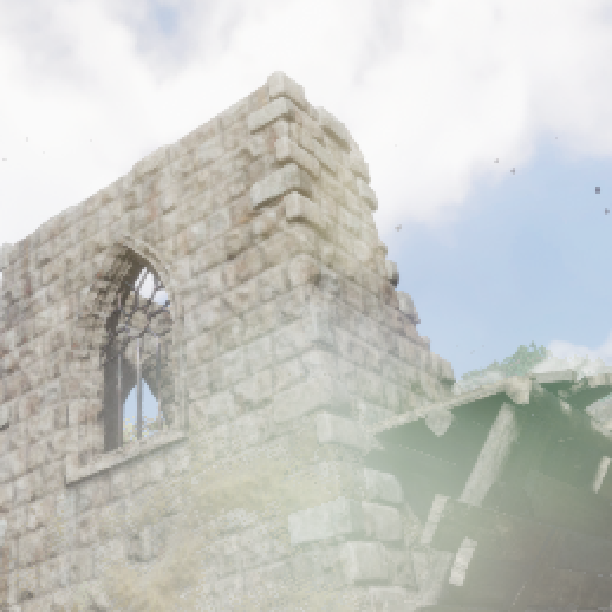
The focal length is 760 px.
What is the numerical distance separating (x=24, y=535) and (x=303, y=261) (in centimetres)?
529

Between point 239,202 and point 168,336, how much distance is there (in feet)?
19.4

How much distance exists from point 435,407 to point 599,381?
171 centimetres

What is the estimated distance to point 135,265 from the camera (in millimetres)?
11148

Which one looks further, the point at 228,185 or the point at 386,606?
the point at 228,185

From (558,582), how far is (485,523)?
8.97 ft

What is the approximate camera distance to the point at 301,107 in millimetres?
10295

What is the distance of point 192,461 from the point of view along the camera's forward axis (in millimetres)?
8851

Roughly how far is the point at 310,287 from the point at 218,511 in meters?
2.68

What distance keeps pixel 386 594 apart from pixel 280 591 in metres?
1.05

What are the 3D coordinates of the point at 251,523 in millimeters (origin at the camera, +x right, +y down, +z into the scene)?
(-553, 2282, 8050)

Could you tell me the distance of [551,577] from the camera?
9.07 m

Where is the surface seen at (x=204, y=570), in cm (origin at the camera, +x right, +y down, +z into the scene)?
(-107, 282, 822)

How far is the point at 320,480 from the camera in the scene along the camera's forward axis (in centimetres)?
769

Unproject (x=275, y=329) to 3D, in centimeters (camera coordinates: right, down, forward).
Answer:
(-33, 27, 875)

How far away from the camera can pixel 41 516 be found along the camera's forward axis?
10.2m

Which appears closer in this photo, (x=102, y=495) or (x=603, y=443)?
(x=603, y=443)

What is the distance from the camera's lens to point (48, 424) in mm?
10752

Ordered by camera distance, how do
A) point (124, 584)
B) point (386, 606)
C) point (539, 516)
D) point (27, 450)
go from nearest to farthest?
point (386, 606)
point (539, 516)
point (124, 584)
point (27, 450)

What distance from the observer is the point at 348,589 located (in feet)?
23.4

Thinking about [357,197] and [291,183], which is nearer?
[291,183]

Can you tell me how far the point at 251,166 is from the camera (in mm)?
9937

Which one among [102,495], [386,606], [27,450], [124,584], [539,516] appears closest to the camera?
[386,606]
